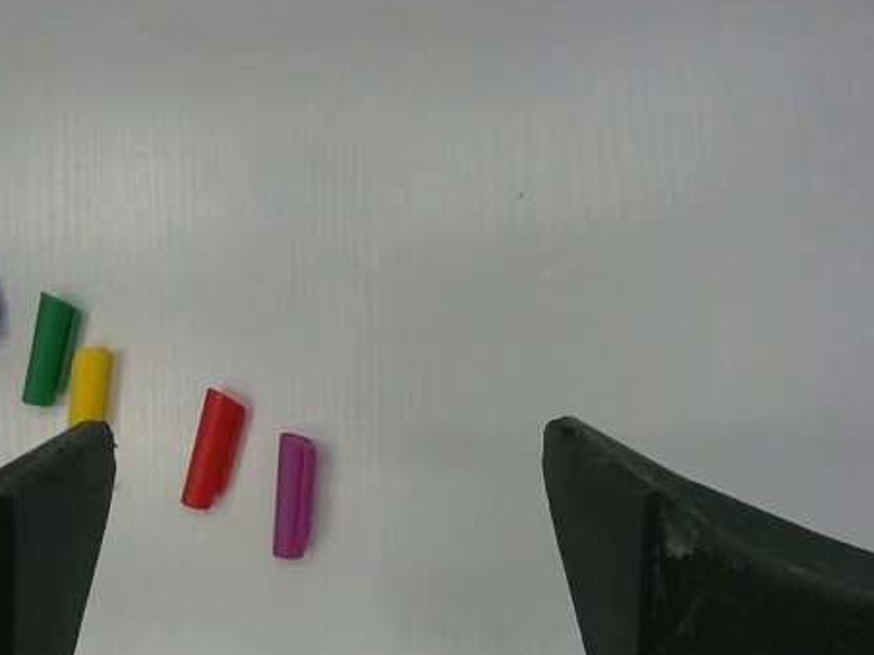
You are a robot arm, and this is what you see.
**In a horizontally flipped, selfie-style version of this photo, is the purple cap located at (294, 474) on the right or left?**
right

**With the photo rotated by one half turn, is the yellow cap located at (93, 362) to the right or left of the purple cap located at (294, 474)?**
right

